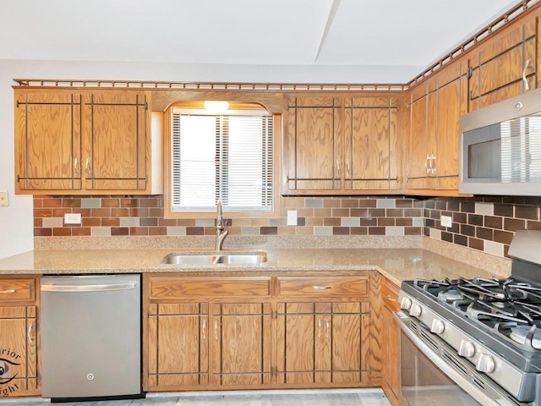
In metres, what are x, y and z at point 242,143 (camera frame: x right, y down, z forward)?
(-0.24, -0.50, 2.96)

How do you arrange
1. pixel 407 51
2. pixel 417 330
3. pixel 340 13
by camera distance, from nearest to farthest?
pixel 417 330 < pixel 340 13 < pixel 407 51

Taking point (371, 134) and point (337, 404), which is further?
point (371, 134)

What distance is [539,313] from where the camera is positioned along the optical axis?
131cm

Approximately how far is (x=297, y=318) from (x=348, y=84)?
70.1 inches

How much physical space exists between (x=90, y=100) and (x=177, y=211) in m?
1.04

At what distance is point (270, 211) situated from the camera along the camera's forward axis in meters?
2.96

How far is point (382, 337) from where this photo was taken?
226cm

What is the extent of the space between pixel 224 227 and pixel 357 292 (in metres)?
1.19

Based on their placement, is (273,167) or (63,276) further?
(273,167)

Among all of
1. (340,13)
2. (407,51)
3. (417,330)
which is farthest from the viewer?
(407,51)

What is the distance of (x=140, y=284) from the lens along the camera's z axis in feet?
7.41

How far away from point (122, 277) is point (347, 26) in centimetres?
211

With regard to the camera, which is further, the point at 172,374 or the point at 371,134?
the point at 371,134

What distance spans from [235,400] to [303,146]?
1.80m

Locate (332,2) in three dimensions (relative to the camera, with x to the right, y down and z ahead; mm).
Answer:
(352, -1138, 2018)

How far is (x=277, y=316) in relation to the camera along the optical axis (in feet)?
7.59

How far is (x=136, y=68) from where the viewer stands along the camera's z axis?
2.92m

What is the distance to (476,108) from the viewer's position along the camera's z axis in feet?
5.88

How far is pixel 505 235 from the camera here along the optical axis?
202 centimetres

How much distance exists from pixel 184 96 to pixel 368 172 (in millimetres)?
1492

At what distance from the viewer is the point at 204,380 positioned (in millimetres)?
2291

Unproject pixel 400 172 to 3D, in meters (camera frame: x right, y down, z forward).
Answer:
(0.98, -0.23, 2.69)
